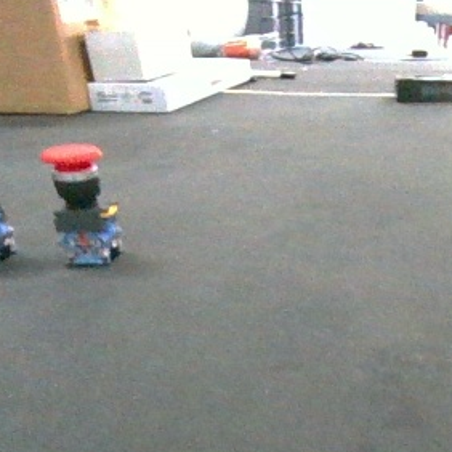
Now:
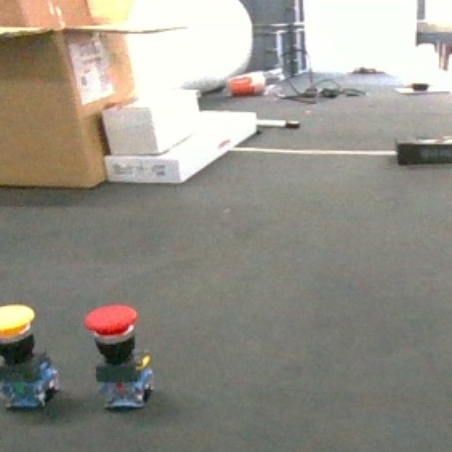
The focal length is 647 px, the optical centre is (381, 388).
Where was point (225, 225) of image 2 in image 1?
[212, 140]
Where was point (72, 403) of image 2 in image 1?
[30, 261]
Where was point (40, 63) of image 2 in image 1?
out of view
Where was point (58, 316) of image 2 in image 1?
[25, 202]
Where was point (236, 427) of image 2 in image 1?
[214, 280]
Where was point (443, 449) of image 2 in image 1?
[450, 298]
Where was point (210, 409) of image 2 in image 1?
[186, 266]
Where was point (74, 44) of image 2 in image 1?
out of view
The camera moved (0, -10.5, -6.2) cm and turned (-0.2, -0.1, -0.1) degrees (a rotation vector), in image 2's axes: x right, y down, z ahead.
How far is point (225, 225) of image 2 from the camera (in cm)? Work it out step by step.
Same point in image 1: (212, 140)
Lens distortion: small
Corrected for the turn = (212, 140) rotated by (0.2, 0.1, 0.1) degrees = (213, 137)
Disparity in y = 137 - 225 = -88 px
Pixels from centre = 137 - 388 = -251 px
Depth = (focal length · move down - pixels from centre · move ahead) / disparity = (647 · (-10.5) - (-251) · (-6.2)) / (-88) = (-6793.5 - 1556.2) / (-88) = -8349.7 / (-88) = 94.9 cm
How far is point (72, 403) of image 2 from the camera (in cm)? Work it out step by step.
Same point in image 1: (30, 261)
Lens distortion: small
Corrected for the turn = (30, 261) rotated by (0.2, 0.1, 0.1) degrees = (31, 258)
Disparity in y = 258 - 403 = -145 px
Pixels from centre = 258 - 388 = -130 px
Depth = (focal length · move down - pixels from centre · move ahead) / disparity = (647 · (-10.5) - (-130) · (-6.2)) / (-145) = (-6793.5 - 806) / (-145) = -7599.5 / (-145) = 52.4 cm
